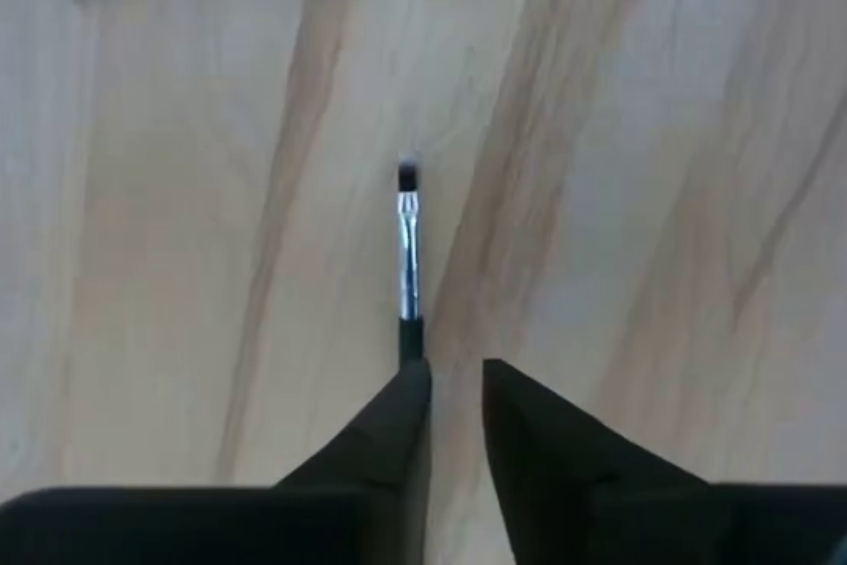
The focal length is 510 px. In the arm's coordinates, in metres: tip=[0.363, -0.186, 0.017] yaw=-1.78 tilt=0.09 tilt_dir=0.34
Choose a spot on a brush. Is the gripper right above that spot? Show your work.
Brush: pixel (410, 258)
Spot straight below the gripper: (445, 335)
Offset right in the picture: about -0.009 m
Offset up in the picture: about 0.020 m
Picture right, in the arm's axes = (cos(yaw), sin(yaw)) = (cos(-1.78), sin(-1.78)) = (-0.208, -0.978)
Picture up, in the arm's axes = (-sin(yaw), cos(yaw)) = (0.978, -0.208)
Move = offset right * picture right + offset up * picture up = -0.009 * (-0.208, -0.978) + 0.020 * (0.978, -0.208) = (0.021, 0.005) m
New position = tip + move = (0.363, -0.186) + (0.021, 0.005) = (0.384, -0.181) m
Length of the move = sqrt(0.021^2 + 0.005^2) = 0.022 m
Lined up (within 0.02 m)? 0.022 >= 0.02, so no
